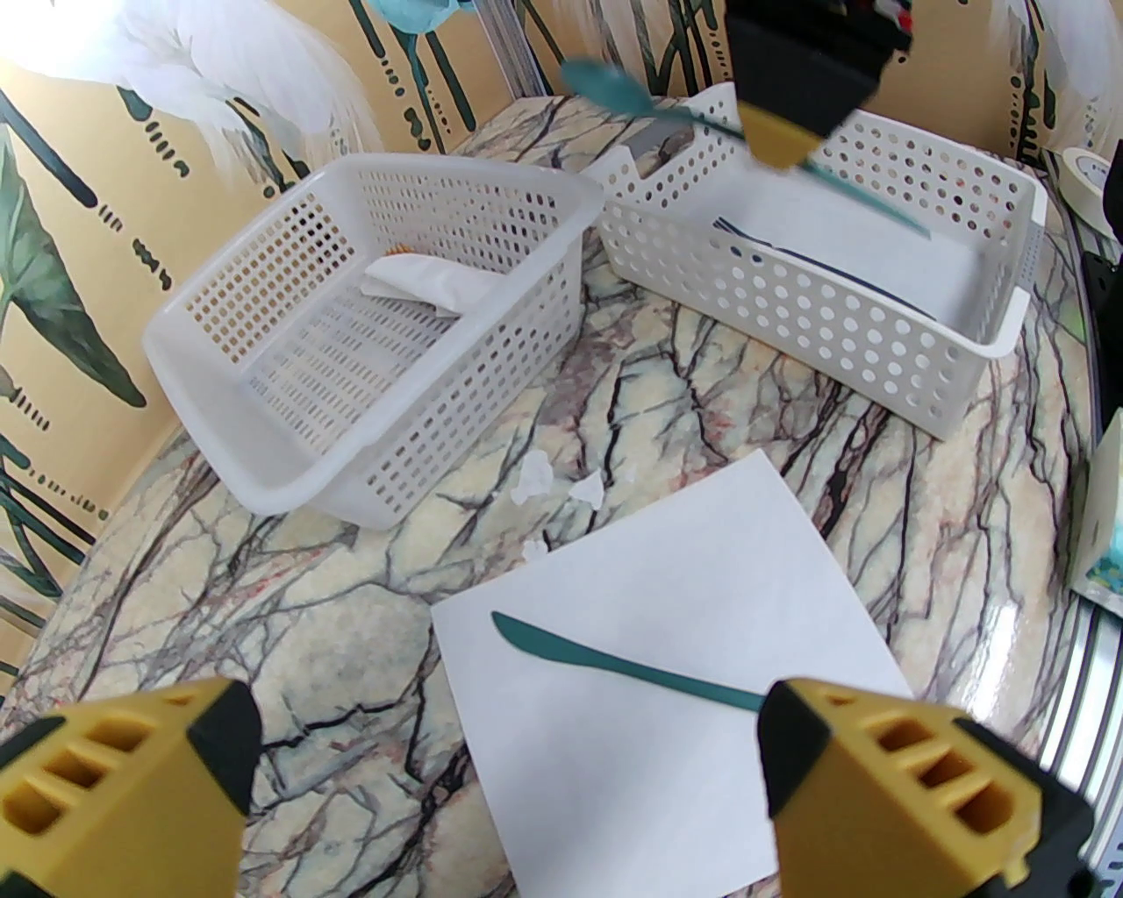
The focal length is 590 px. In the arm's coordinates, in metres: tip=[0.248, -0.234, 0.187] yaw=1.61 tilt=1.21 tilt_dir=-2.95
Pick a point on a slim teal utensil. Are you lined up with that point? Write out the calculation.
Slim teal utensil: at (528, 637)
Going straight down, the gripper lands at: (636, 777)
Gap right in the image ≈ -0.046 m
Gap up in the image ≈ 0.078 m
Image right, in the arm's axes = (cos(yaw), sin(yaw)) = (cos(1.61), sin(1.61)) = (-0.039, 0.999)
Image up, in the arm's axes = (-sin(yaw), cos(yaw)) = (-0.999, -0.039)
Move = gap right × image right + gap up × image up = -0.046 × (-0.039, 0.999) + 0.078 × (-0.999, -0.039) = (-0.076, -0.049) m
Goal = tip + move = (0.248, -0.234) + (-0.076, -0.049) = (0.172, -0.283) m
Length of the move = √((-0.076)² + (-0.049)²) = 0.090 m
Lined up (within 0.02 m)? 0.090 ≥ 0.02, so no
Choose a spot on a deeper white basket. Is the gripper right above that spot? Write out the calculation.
Deeper white basket: at (321, 394)
Going straight down, the gripper lands at: (636, 777)
Gap right in the image ≈ -0.202 m
Gap up in the image ≈ 0.292 m
Image right, in the arm's axes = (cos(yaw), sin(yaw)) = (cos(1.61), sin(1.61)) = (-0.039, 0.999)
Image up, in the arm's axes = (-sin(yaw), cos(yaw)) = (-0.999, -0.039)
Move = gap right × image right + gap up × image up = -0.202 × (-0.039, 0.999) + 0.292 × (-0.999, -0.039) = (-0.284, -0.213) m
Goal = tip + move = (0.248, -0.234) + (-0.284, -0.213) = (-0.036, -0.447) m
Length of the move = √((-0.284)² + (-0.213)²) = 0.355 m
Lined up (within 0.02 m)? 0.355 ≥ 0.02, so no
